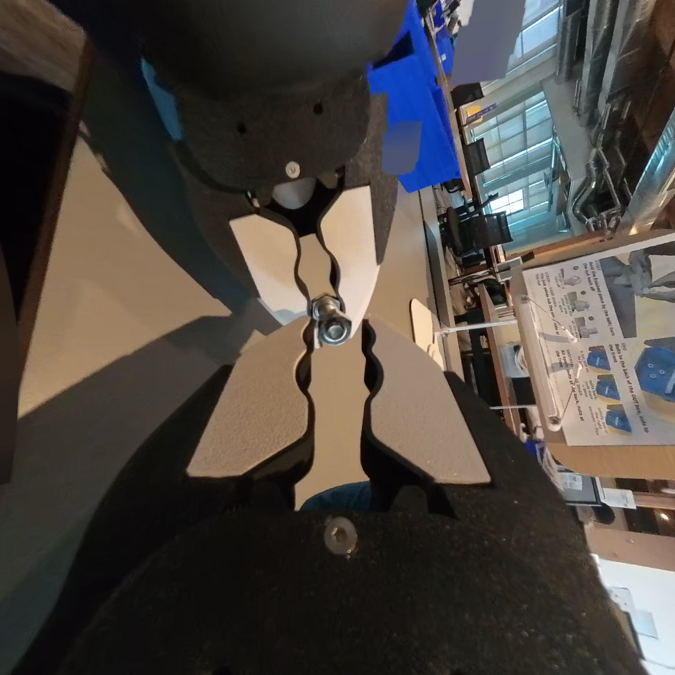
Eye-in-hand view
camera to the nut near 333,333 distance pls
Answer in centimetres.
13.9 centimetres.
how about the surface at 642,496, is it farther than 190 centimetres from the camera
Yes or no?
Yes.
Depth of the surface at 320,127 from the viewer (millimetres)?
111 millimetres.
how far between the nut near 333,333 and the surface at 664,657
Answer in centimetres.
811.4 centimetres.
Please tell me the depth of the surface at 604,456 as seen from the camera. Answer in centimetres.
39.1 centimetres.
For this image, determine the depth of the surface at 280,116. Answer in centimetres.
10.6 centimetres.
